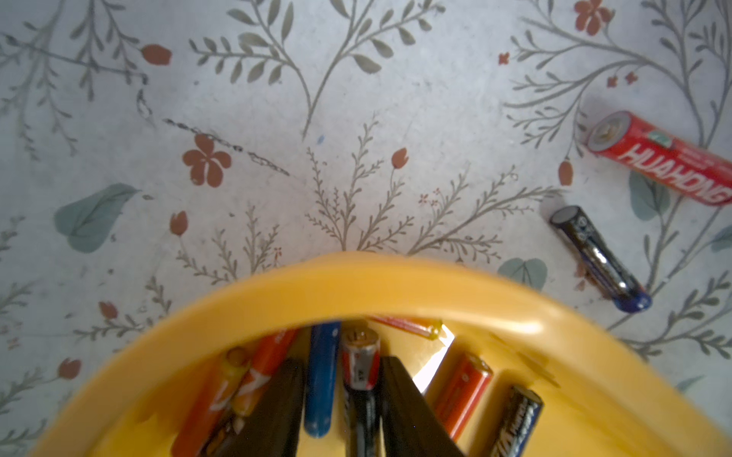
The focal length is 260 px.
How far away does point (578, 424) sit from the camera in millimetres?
93

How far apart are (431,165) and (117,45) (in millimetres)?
110

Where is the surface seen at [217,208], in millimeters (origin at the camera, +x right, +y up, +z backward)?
(-46, 6, -90)

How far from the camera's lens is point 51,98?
0.09 metres

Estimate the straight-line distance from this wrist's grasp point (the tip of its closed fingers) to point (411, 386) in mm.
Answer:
31

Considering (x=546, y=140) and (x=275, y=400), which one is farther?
(x=546, y=140)

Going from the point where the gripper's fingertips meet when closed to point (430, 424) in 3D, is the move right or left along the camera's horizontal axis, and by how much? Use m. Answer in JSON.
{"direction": "right", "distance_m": 0.018}

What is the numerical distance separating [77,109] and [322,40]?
0.09m

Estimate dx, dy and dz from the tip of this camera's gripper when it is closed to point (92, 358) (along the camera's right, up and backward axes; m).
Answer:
(-0.095, 0.004, 0.000)

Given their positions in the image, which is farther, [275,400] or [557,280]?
[557,280]

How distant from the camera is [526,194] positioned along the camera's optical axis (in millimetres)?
91

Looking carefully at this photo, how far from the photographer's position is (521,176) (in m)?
0.09

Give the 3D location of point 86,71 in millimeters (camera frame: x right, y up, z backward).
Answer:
(-86, 48, -84)

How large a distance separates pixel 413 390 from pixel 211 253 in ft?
0.25

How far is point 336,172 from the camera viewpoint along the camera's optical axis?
9.0 centimetres

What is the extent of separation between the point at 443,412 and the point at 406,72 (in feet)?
0.36

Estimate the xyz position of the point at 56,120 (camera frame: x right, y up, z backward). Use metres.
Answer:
(-0.098, 0.033, -0.086)

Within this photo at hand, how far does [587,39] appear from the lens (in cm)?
8.6

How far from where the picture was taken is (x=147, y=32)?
8.3 centimetres

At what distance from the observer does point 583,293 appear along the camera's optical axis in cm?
9.4

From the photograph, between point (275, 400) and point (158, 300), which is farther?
point (158, 300)

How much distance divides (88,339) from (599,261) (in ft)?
0.61

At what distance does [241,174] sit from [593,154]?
123 millimetres

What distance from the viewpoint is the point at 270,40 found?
0.08 metres
